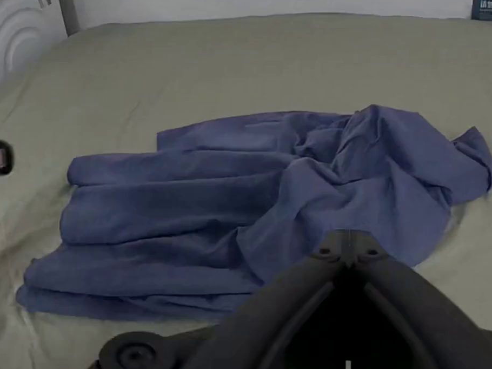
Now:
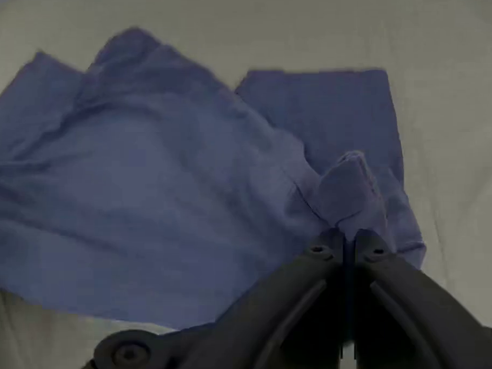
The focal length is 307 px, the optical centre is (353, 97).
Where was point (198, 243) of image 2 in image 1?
hidden
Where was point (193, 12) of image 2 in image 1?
[326, 81]
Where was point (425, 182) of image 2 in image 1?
out of view
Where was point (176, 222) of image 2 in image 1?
hidden
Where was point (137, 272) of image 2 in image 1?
hidden
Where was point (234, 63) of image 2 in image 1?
hidden
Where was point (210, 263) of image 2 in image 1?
hidden
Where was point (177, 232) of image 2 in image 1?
hidden
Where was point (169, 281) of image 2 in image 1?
hidden
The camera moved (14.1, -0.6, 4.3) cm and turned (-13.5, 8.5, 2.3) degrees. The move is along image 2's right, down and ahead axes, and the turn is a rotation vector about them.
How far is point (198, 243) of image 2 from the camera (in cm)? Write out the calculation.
Match in image 1: hidden, so can't triangulate
Depth by eye ≈ 19.0 cm
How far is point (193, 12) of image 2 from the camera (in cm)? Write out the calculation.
Match in image 1: (326, 81)
Lens distortion: too large to triangulate
Depth by eye ≈ 46.5 cm
